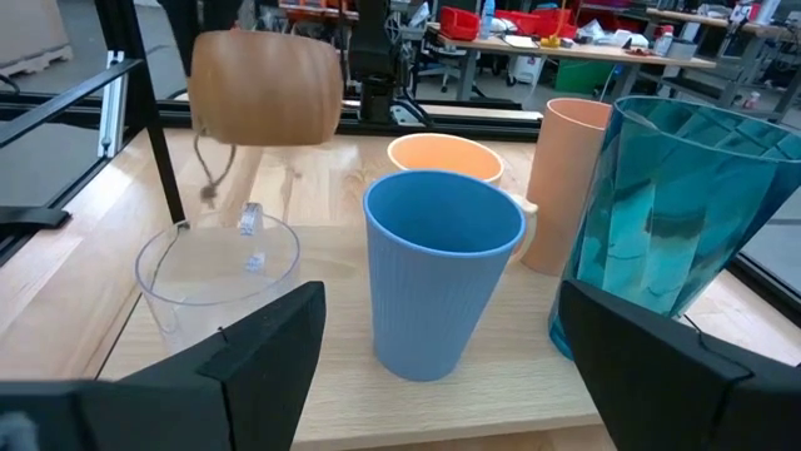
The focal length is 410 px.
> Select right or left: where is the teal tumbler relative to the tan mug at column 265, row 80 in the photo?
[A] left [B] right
B
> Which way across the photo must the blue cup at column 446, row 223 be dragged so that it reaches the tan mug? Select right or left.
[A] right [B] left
B
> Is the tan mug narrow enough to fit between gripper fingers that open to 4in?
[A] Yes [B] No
A
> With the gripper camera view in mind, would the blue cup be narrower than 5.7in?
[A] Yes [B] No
A
